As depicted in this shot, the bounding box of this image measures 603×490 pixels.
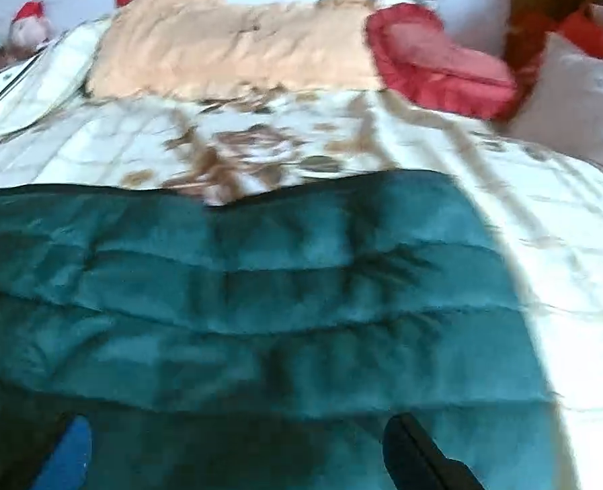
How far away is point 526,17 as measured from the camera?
0.920 meters

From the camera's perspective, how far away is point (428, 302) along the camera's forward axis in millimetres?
181

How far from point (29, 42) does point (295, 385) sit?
1298 millimetres

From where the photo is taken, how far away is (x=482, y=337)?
171mm

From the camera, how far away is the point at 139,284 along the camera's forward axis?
0.179 m

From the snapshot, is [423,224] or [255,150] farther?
[255,150]

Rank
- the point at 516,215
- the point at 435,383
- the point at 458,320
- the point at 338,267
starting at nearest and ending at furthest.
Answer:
the point at 435,383 < the point at 458,320 < the point at 338,267 < the point at 516,215

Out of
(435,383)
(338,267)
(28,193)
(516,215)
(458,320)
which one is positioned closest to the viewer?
(435,383)

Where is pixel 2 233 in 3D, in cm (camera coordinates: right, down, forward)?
(-16.7, -1.2, 19.1)

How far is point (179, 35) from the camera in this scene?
2.761 ft

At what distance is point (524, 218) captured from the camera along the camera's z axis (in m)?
0.399

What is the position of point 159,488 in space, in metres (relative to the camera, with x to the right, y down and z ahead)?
(-0.043, 0.077, 0.110)

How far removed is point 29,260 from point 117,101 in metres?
0.720

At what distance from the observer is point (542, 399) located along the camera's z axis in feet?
0.526

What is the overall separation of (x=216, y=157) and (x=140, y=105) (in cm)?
41.4

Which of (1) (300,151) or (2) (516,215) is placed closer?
(2) (516,215)

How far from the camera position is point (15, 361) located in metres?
0.136

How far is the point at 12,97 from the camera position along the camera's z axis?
0.760m

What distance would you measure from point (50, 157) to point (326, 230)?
1.556 ft

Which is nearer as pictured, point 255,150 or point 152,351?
point 152,351

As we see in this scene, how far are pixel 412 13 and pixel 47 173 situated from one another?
3.205 feet

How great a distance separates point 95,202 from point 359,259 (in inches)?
5.94

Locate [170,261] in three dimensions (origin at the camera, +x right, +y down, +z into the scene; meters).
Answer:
(-0.064, 0.007, 0.196)
